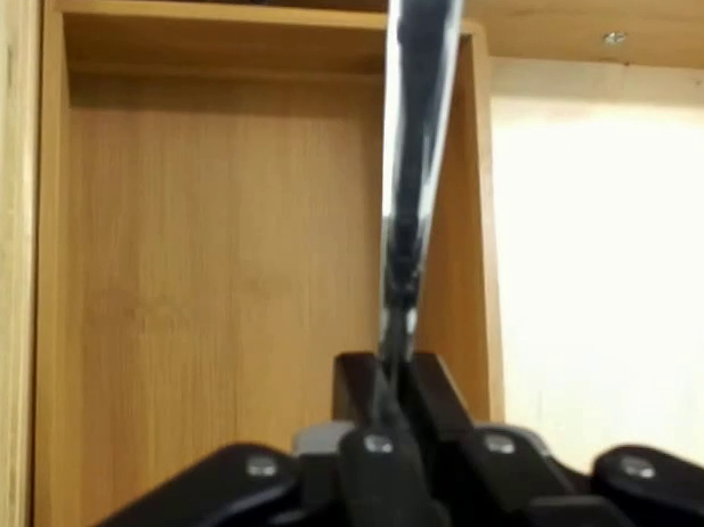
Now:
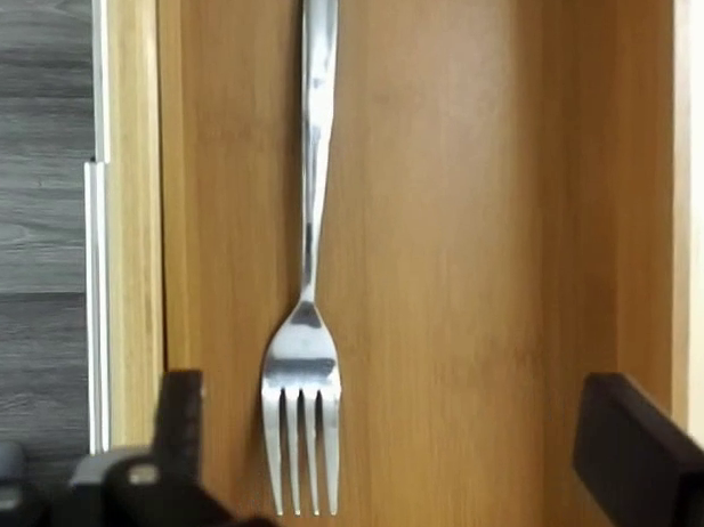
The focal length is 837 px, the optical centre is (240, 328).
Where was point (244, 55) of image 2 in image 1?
[130, 246]
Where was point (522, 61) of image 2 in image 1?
[374, 254]
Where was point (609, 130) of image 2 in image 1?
[446, 317]
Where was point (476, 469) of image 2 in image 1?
out of view
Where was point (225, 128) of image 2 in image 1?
[110, 308]
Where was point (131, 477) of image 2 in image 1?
on the gripper
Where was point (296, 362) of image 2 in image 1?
hidden
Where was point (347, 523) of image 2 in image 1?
out of view
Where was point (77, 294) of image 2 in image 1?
hidden
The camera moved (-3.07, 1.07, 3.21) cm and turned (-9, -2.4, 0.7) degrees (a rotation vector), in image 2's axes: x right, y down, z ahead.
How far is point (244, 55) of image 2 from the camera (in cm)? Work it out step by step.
Same point in image 1: (130, 246)
Lens distortion: small
Corrected for the turn = (130, 246) rotated by (9, 2.4, -0.7) degrees = (161, 112)
Shift in x = 161 − 244 = -83 px
Pixels from centre = 161 − 240 = -79 px
Depth = (focal length × move right − pixels from centre × move ahead) / shift = (837 × (-3.07) − (-79) × 3.21) / (-83) = (-2569.59 − (-253.59)) / (-83) = -2316 / (-83) = 27.9 cm
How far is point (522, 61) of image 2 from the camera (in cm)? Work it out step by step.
Same point in image 1: (374, 254)
Lens distortion: small
Corrected for the turn = (374, 254) rotated by (9, 2.4, -0.7) degrees = (413, 115)
Shift in x = 413 − 522 = -109 px
Pixels from centre = 413 − 240 = 173 px
Depth = (focal length × move right − pixels from centre × move ahead) / shift = (837 × (-3.07) − 173 × 3.21) / (-109) = (-2569.59 − 555.33) / (-109) = -3124.92 / (-109) = 28.7 cm
